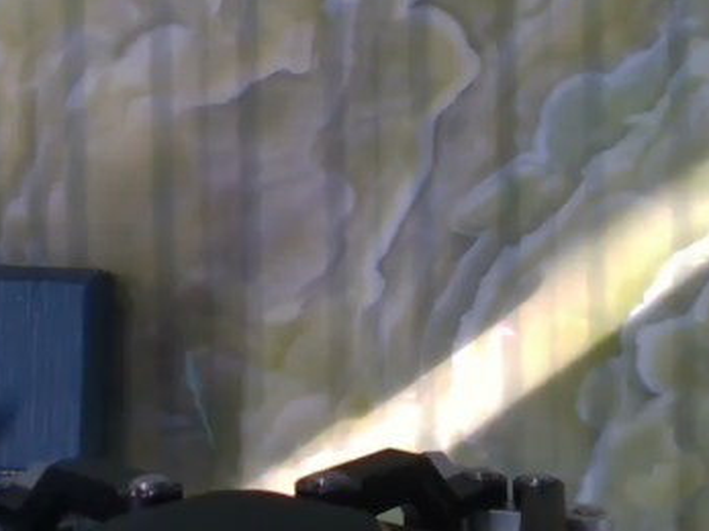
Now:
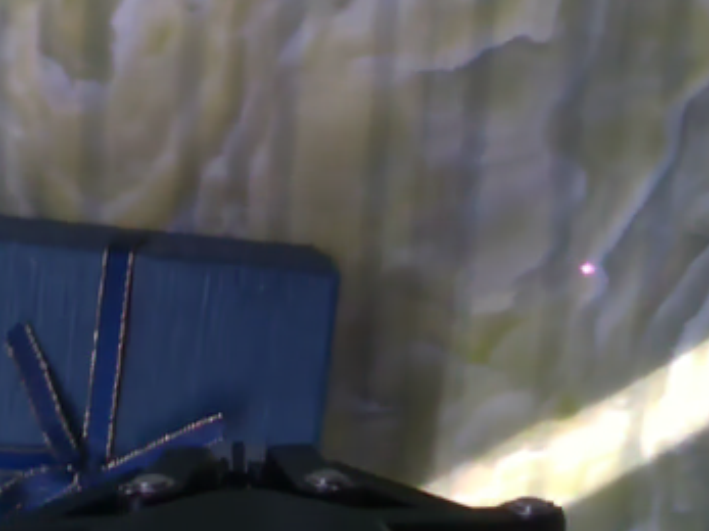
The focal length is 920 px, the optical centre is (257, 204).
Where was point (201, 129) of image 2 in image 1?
[0, 173]
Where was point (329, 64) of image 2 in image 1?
[112, 106]
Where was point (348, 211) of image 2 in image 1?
[141, 238]
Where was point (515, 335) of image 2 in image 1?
[306, 342]
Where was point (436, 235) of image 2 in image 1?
[223, 254]
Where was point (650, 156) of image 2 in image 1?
[410, 167]
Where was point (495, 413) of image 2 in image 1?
[295, 418]
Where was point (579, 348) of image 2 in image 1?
[366, 349]
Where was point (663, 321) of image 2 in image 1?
[441, 319]
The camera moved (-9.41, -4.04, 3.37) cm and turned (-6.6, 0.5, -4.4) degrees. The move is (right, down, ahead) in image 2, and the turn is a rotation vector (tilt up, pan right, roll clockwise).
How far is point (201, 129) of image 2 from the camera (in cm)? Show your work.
In image 1: (0, 173)
Lens distortion: small
Corrected for the turn = (0, 173) rotated by (6.6, -0.5, 4.4) degrees = (-4, 46)
Shift in x = -4 - 201 = -205 px
Pixels from centre = -4 - 257 = -261 px
Depth = (focal length * move right - pixels from centre * move ahead) / shift = (920 * (-9.41) - (-261) * 3.37) / (-205) = (-8657.2 - (-879.57)) / (-205) = -7777.63 / (-205) = 37.9 cm
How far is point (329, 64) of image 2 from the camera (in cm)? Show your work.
In image 1: (112, 106)
Lens distortion: small
Corrected for the turn = (112, 106) rotated by (6.6, -0.5, 4.4) degrees = (113, -15)
Shift in x = 113 - 329 = -216 px
Pixels from centre = 113 - 257 = -144 px
Depth = (focal length * move right - pixels from centre * move ahead) / shift = (920 * (-9.41) - (-144) * 3.37) / (-216) = (-8657.2 - (-485.28)) / (-216) = -8171.92 / (-216) = 37.8 cm
